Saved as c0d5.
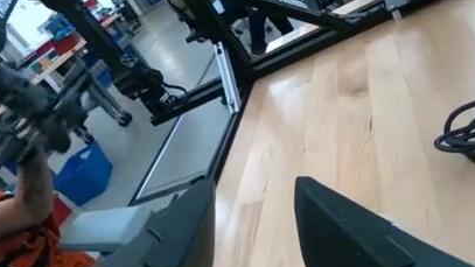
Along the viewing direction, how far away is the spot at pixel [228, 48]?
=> around 76.9 cm
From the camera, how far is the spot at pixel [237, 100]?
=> around 73.6 cm
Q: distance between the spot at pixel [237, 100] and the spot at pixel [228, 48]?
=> around 11.7 cm
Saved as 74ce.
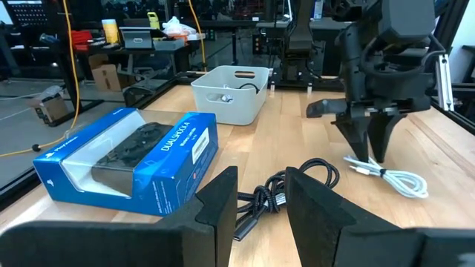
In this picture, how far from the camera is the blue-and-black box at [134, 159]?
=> around 30.5 cm
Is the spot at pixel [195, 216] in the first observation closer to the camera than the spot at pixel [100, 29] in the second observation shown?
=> yes
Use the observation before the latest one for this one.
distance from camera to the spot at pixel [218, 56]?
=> around 77.0 cm
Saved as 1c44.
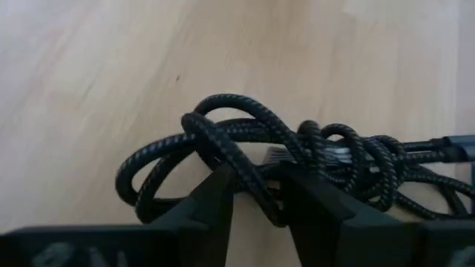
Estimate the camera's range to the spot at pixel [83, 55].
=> around 12.6 cm
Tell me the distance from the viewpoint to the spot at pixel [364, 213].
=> around 6.3 cm
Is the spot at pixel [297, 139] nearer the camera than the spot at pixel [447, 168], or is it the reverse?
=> the spot at pixel [297, 139]
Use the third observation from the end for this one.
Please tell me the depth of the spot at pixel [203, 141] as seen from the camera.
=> around 283.8 cm
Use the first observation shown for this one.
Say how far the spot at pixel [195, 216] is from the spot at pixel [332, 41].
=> around 69.6 cm
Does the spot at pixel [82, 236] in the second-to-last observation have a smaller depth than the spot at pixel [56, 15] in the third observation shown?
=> yes
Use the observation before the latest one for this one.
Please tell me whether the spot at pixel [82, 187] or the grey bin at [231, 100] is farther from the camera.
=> the grey bin at [231, 100]
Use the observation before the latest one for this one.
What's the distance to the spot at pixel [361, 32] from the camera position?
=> around 32.0 cm
